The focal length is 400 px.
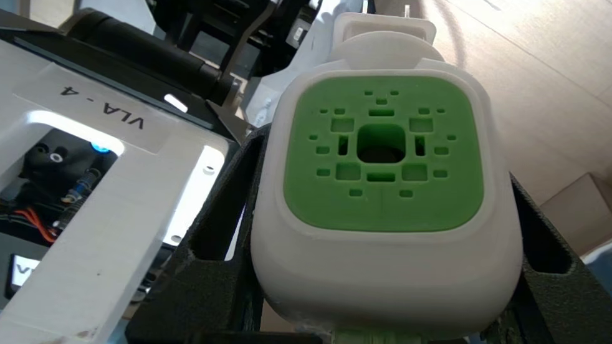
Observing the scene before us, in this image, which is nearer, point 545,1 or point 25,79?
point 25,79

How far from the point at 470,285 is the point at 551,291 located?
1.7cm

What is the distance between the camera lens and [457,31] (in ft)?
3.265

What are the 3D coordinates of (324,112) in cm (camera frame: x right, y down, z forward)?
(0.4, -1.3, 8.6)

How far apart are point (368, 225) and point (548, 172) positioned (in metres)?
1.445

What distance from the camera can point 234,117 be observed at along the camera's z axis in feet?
1.229

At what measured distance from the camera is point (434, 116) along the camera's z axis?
0.081 metres

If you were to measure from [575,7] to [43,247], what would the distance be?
3.705 feet

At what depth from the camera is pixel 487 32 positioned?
3.232ft

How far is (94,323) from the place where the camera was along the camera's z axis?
20.0 centimetres

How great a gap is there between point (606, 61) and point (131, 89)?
1163 mm

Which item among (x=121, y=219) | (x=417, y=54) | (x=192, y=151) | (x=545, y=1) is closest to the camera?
(x=417, y=54)

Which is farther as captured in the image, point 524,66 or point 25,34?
point 524,66

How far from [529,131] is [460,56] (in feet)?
1.164

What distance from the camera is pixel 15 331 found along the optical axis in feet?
0.601

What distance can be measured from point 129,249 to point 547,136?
4.179ft

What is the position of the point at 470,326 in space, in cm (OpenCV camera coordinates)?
(2.9, 2.7, 6.8)

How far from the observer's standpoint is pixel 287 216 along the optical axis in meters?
0.075

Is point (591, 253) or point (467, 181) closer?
point (467, 181)

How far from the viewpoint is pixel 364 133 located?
0.083 m

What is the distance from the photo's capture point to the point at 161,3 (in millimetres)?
831

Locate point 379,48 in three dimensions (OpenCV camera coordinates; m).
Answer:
(0.019, -0.032, 0.101)

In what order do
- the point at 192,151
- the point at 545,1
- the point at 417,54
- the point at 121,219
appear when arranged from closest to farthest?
the point at 417,54 → the point at 121,219 → the point at 192,151 → the point at 545,1
